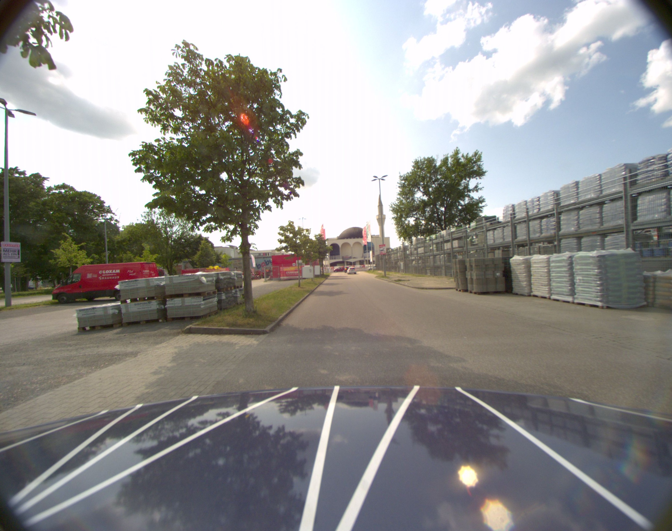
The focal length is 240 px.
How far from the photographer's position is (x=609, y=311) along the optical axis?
6645 millimetres

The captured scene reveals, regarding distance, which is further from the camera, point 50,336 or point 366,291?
point 366,291

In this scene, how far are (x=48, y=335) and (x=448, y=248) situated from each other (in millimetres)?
25803

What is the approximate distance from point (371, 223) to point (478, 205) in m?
20.9

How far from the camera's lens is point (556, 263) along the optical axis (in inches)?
317

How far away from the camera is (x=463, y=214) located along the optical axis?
45.4 meters

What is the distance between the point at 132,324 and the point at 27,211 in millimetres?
59388

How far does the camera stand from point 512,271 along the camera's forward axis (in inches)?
396

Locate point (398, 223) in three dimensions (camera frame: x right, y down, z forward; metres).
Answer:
(12.16, -8.81, 46.84)

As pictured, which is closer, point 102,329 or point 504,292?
point 102,329

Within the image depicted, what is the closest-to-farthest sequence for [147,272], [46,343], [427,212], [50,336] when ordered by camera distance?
[46,343]
[50,336]
[147,272]
[427,212]

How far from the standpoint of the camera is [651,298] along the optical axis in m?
6.61

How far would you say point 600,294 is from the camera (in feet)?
21.9

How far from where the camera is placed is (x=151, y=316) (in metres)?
6.93

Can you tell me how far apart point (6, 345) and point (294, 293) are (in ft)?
32.4

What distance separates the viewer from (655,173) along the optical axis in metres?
7.82

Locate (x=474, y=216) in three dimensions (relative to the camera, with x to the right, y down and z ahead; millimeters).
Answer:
(23671, -8832, 40731)

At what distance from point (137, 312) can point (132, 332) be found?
602 millimetres

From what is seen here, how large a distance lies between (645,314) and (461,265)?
581cm

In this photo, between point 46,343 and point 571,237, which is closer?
point 46,343

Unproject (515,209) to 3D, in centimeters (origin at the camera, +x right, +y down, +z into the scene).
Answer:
(1070, -353, 1418)

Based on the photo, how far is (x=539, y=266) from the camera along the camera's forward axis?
28.9 feet

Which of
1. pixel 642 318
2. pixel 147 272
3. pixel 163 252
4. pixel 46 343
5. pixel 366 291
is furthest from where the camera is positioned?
pixel 163 252
